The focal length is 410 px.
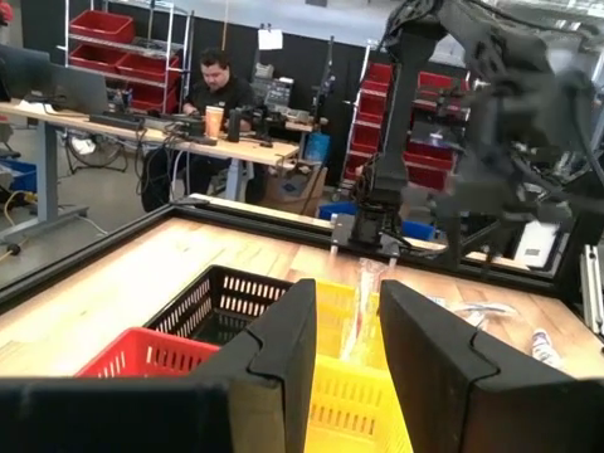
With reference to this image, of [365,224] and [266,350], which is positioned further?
[365,224]

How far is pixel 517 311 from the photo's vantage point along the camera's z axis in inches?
24.94

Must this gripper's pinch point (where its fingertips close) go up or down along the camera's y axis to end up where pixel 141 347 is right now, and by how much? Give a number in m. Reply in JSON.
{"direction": "down", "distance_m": 0.079}

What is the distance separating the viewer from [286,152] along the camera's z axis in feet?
7.913

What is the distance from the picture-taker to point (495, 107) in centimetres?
42.3

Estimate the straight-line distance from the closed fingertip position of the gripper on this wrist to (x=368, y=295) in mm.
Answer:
371

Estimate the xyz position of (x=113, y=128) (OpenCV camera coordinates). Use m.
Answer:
(-0.976, -0.507, 2.136)

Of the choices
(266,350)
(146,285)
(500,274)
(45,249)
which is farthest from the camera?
(45,249)

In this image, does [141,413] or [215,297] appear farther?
[215,297]

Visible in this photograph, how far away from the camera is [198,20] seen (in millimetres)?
4576

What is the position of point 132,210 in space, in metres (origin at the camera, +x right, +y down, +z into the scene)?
(-1.345, -0.125, 3.271)

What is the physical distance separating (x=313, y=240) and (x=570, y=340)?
433 millimetres

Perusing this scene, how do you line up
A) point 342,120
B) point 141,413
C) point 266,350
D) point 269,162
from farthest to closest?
point 342,120, point 269,162, point 266,350, point 141,413

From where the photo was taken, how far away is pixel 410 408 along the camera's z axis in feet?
0.268

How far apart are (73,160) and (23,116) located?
1995 millimetres

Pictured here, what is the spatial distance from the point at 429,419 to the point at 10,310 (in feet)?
1.584

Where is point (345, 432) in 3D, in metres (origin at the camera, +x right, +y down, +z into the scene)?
(0.036, 0.170, 0.334)

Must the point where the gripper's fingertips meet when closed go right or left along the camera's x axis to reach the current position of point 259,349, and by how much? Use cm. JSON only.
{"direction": "left", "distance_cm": 2.0}

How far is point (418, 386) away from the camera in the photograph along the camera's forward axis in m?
0.077

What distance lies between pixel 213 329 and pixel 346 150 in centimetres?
376.3

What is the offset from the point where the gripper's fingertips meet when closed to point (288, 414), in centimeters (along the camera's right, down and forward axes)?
(-1.5, 1.1, -4.3)

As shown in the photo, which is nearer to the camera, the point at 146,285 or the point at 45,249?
the point at 146,285

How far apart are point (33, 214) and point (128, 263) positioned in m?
2.880

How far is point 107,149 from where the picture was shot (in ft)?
13.788

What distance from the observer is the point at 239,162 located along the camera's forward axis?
2497 millimetres

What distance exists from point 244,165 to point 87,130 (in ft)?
2.919

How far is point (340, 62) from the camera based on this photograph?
396.9cm
